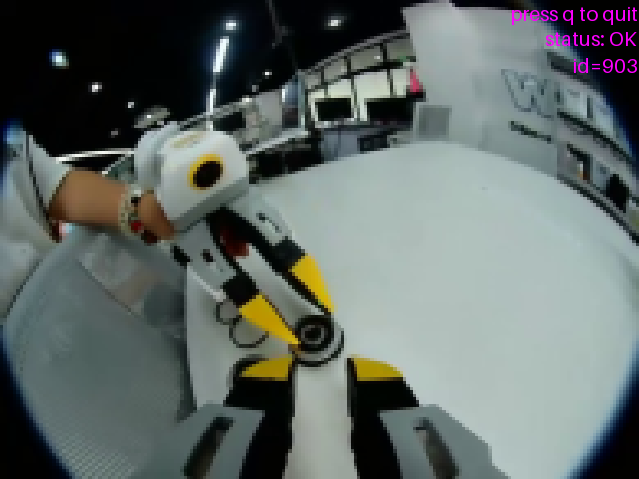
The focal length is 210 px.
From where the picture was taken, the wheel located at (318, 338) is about 14.7 cm away.
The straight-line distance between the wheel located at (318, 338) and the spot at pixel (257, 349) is 6.4 cm.
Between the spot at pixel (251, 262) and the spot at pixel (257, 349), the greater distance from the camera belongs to the spot at pixel (251, 262).
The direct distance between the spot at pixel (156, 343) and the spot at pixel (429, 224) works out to 39.8 cm.
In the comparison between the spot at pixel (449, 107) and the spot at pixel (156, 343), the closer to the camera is the spot at pixel (156, 343).
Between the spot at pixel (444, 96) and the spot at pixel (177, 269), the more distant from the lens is the spot at pixel (444, 96).
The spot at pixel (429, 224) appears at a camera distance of 27.8 cm.
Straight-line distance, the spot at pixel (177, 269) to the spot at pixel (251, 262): 15.1 cm.
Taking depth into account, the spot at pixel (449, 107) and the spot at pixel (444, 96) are 55.8 cm apart.
